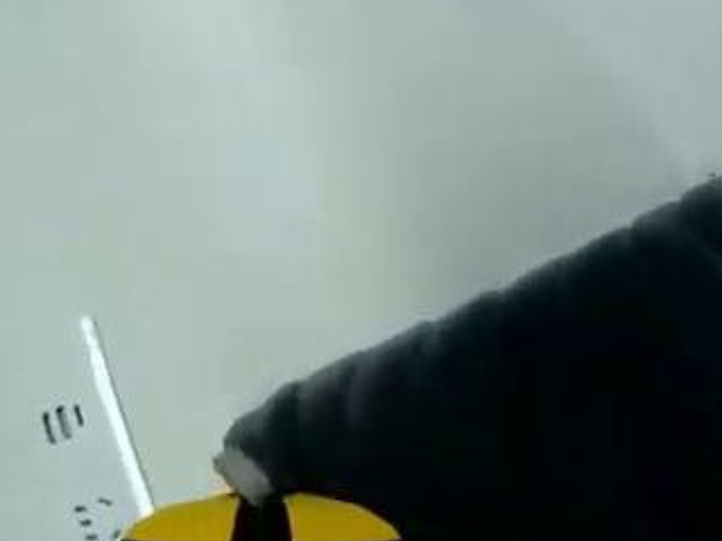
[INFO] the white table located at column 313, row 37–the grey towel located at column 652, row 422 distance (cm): 16.6
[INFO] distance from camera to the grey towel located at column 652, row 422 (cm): 10.9
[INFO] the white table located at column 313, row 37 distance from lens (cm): 16.2
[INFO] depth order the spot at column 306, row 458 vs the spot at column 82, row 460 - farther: spot at column 82, row 460
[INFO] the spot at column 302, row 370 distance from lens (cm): 14.4
